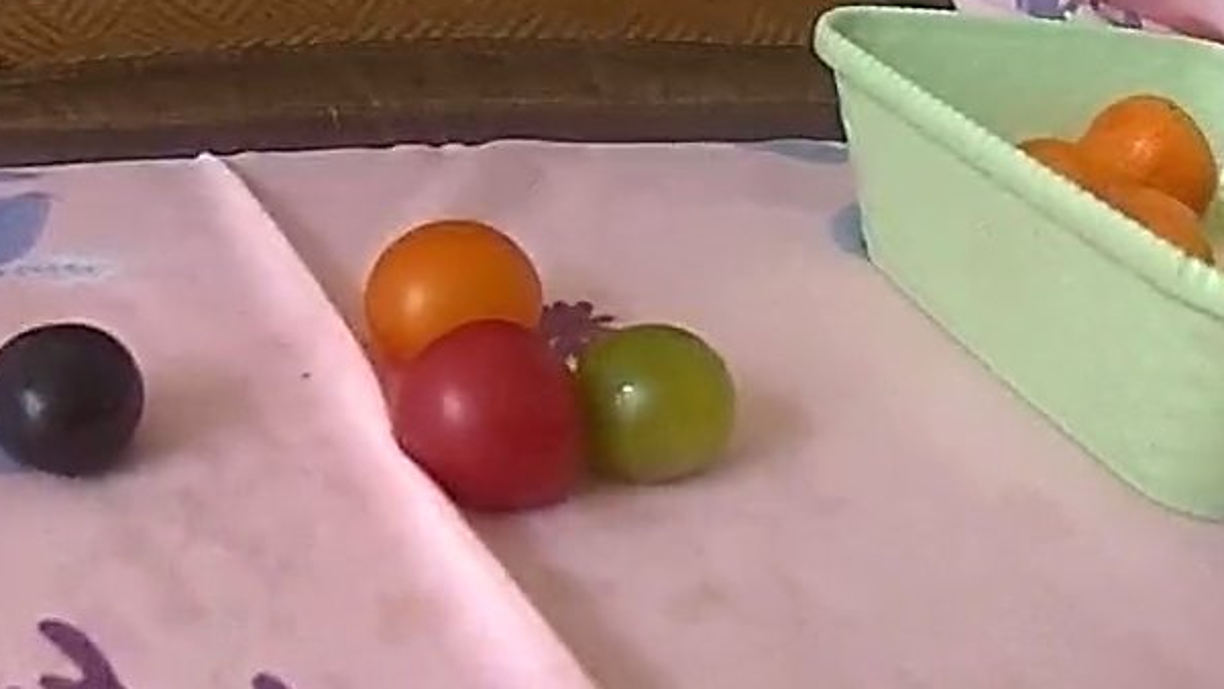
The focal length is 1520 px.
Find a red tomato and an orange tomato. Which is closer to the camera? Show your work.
Red tomato: pixel (481, 406), depth ~ 23.3 cm
Orange tomato: pixel (449, 278), depth ~ 26.8 cm
Comparison: 23.3 < 26.8
Closer: red tomato
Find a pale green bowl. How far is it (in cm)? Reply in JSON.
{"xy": [1206, 388], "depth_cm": 25.0}
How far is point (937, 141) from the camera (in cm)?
29.6
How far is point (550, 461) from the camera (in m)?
0.237
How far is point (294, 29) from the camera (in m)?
0.434
